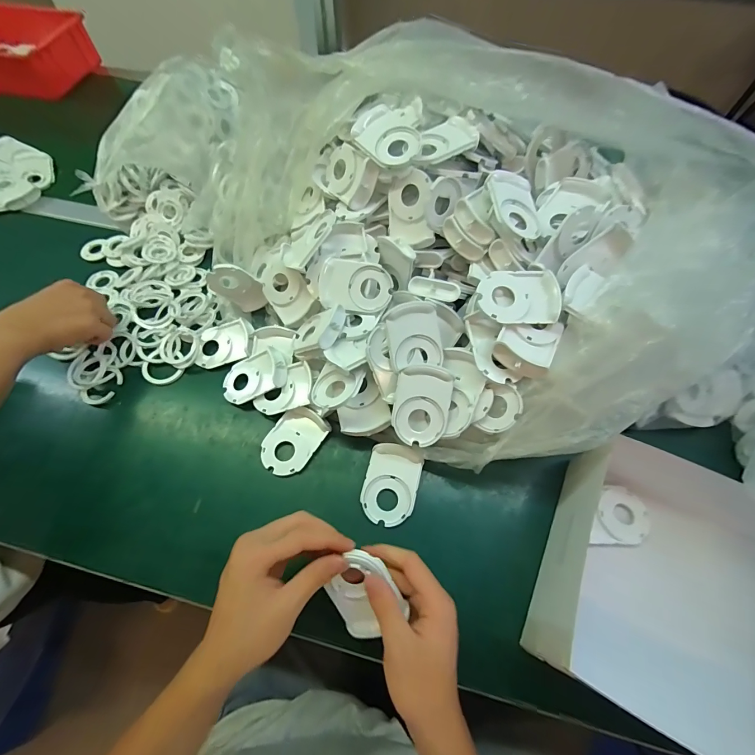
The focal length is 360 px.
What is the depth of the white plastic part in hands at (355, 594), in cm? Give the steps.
Edge pixels: (365, 551), (405, 618)
True span ≈ 6.5 cm
Span in the image = √((405 - 365)² + (618 - 551)²) = 78 px
Distance = focal length · true span / span in the image = 360 · 6.5 / 78 = 30.0 cm
